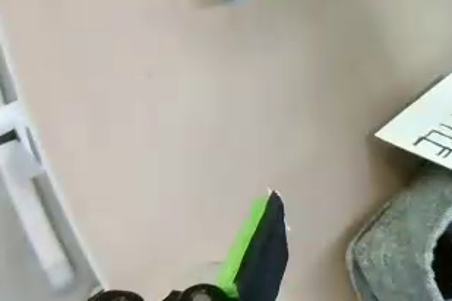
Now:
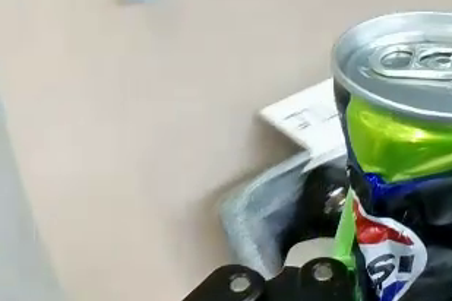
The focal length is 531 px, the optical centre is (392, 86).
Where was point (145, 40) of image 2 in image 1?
[239, 53]
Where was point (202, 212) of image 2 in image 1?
[330, 269]
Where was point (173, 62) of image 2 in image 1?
[275, 81]
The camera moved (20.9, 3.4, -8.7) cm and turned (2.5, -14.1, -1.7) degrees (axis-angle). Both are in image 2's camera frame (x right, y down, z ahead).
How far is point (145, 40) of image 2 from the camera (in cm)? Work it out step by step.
Match in image 1: (239, 53)
Lens distortion: too large to triangulate
Depth ≈ 44.3 cm
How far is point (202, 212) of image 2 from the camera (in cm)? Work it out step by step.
Match in image 1: (330, 269)
Lens distortion: too large to triangulate
Depth ≈ 44.2 cm
